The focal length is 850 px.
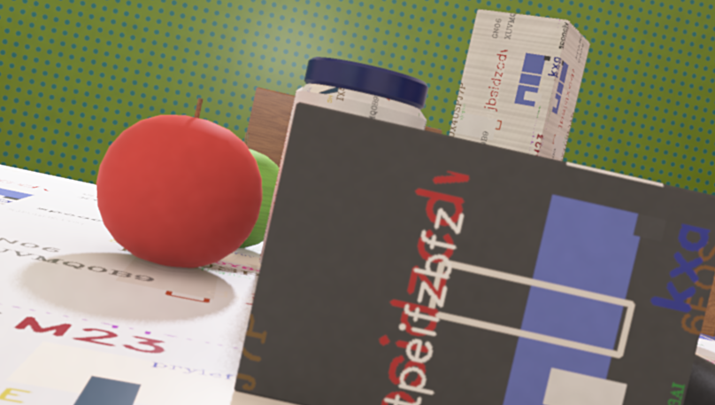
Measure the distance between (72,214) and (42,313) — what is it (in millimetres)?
267

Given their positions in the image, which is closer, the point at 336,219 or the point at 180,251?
the point at 336,219

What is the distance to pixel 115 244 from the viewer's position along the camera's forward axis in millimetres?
463

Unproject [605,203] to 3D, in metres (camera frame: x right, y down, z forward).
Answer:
(0.072, 0.000, 0.246)

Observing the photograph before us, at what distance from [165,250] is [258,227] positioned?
0.127m

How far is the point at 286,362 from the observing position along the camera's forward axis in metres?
0.247

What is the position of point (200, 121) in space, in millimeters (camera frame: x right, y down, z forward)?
(-78, -40, 420)

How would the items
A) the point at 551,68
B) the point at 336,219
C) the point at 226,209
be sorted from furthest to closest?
the point at 551,68, the point at 226,209, the point at 336,219

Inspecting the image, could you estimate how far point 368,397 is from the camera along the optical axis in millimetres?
248

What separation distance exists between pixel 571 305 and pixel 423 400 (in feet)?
0.168

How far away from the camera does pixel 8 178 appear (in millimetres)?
658

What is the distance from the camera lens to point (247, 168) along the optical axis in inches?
16.44

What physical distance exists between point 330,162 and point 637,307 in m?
0.099

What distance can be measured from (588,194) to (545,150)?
37.1 centimetres

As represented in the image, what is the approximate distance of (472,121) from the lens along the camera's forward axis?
0.616 m

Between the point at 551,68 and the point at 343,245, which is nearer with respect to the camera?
the point at 343,245

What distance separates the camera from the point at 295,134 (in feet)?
0.800

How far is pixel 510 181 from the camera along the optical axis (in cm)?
24.5

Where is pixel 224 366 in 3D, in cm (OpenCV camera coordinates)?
(-4.3, 5.2, 27.2)

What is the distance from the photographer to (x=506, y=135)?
1.981ft

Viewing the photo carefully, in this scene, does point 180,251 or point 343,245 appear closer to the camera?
point 343,245

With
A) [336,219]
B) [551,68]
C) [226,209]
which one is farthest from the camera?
[551,68]

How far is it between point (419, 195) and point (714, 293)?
49.4 cm
